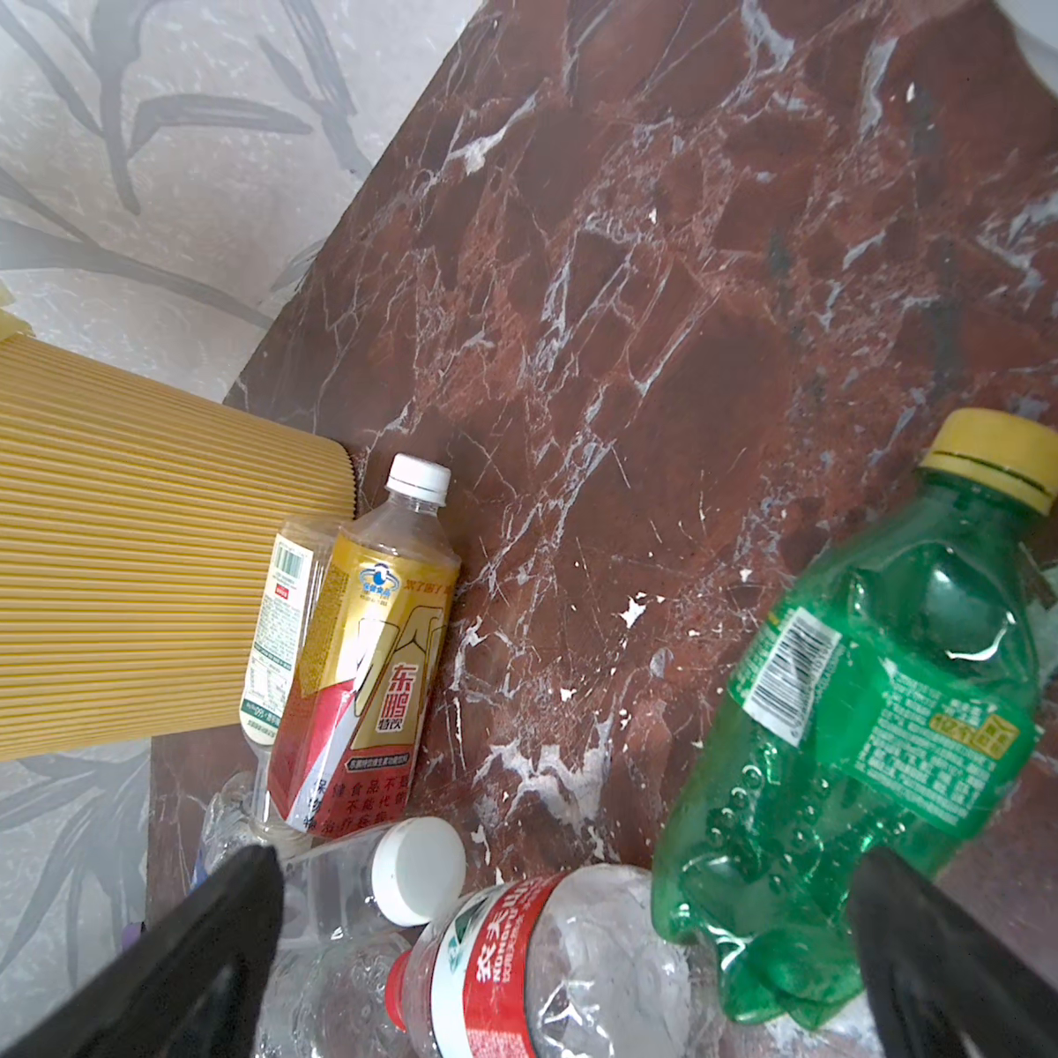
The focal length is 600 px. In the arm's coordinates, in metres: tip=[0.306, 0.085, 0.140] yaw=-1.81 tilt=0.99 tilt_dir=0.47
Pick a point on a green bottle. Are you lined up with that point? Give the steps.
Green bottle: pixel (867, 696)
Where the gripper would land if it went straight down: (786, 793)
Error right in the image ~ 0.018 m
Error up in the image ~ 0.023 m
Image right, in the arm's axes = (cos(yaw), sin(yaw)) = (cos(-1.81), sin(-1.81)) = (-0.237, -0.972)
Image up, in the arm's axes = (-sin(yaw), cos(yaw)) = (0.972, -0.237)
Move = error right * image right + error up * image up = 0.018 * (-0.237, -0.972) + 0.023 * (0.972, -0.237) = (0.018, -0.023) m
Goal = tip + move = (0.306, 0.085) + (0.018, -0.023) = (0.324, 0.062) m
Length of the move = sqrt(0.018**2 + (-0.023)**2) = 0.029 m
Lined up (within 0.02 m)? 0.029 >= 0.02, so no
